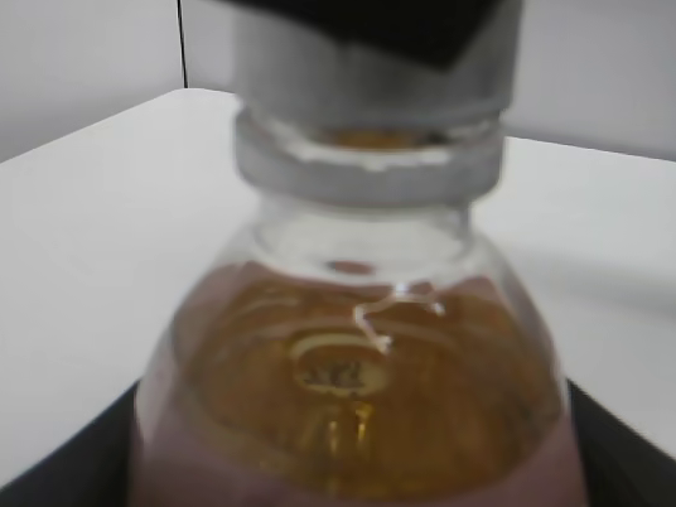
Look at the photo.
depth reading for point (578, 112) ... 61 cm.
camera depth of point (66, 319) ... 33 cm.
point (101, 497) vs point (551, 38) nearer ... Point (101, 497).
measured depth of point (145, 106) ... 66 cm.
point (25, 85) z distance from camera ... 59 cm.
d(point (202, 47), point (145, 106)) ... 14 cm.
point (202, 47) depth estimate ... 76 cm.
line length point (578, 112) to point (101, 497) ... 62 cm.
